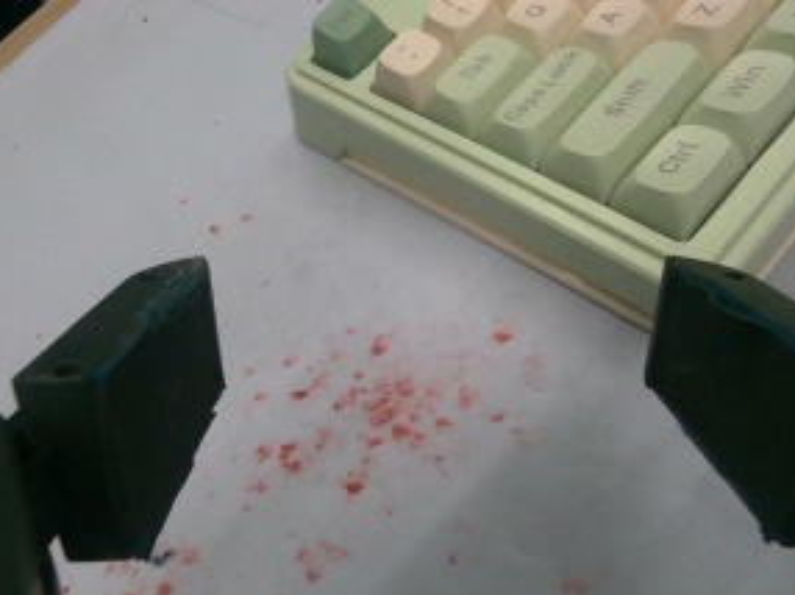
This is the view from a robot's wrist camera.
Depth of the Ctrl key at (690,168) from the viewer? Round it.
12 centimetres.
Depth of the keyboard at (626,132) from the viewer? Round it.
13 centimetres.
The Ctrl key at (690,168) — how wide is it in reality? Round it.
2 centimetres.
